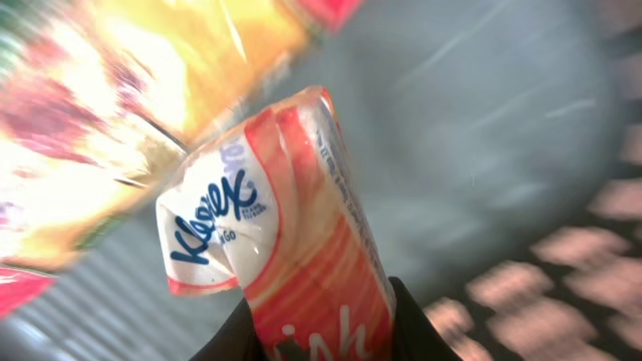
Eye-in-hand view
Compute the depth of pixel (62, 185) in camera coordinates. No need to be exact.
Answer: Roughly 126 mm.
Is pixel (400, 143) at less than 80 mm from the camera?
Answer: No.
farther from camera: pixel (485, 266) or pixel (197, 334)?
Answer: Pixel (197, 334).
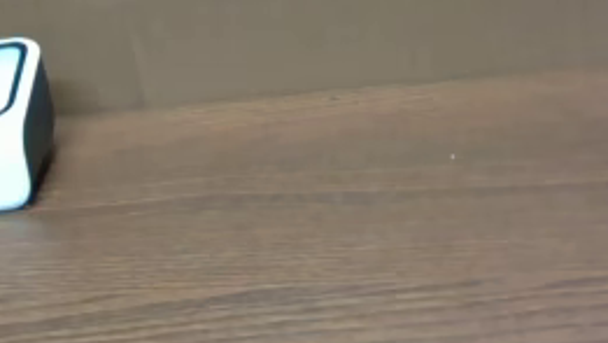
Compute the depth of pixel (241, 236) in camera coordinates. No need to be exact.
Answer: Roughly 465 mm.
Is pixel (33, 115) at less than 400 mm from the camera?
Answer: No.
farther from camera: pixel (369, 218) or pixel (529, 113)?
Answer: Pixel (529, 113).
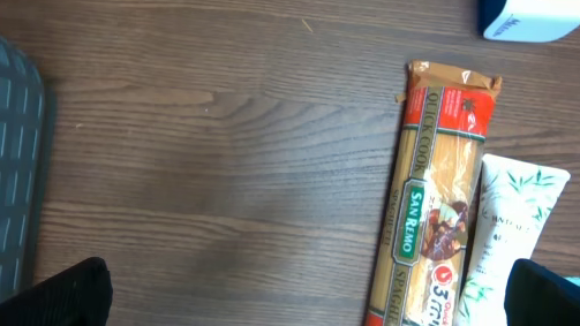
Compute the depth of pixel (528, 163) in camera coordinates. No need to be exact.
Answer: Roughly 392 mm.
Is pixel (273, 169) at less than 700 mm from the camera?
Answer: Yes.
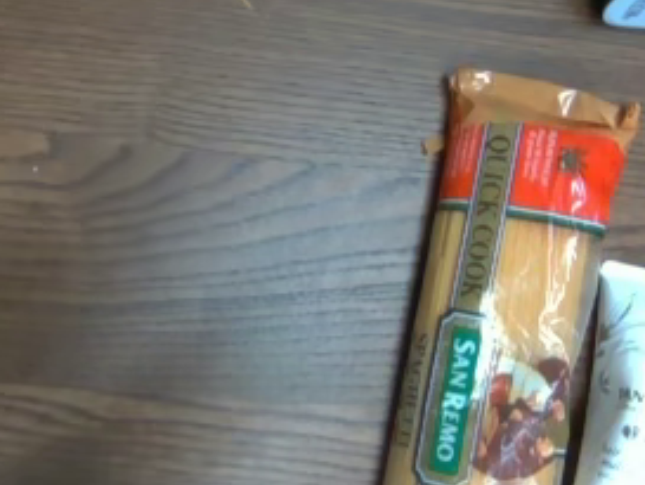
Compute the depth of pixel (128, 401) in camera coordinates. No need to be exact.
Answer: Roughly 366 mm.
Is pixel (490, 327) at less than 500 mm from the camera?
Answer: Yes.
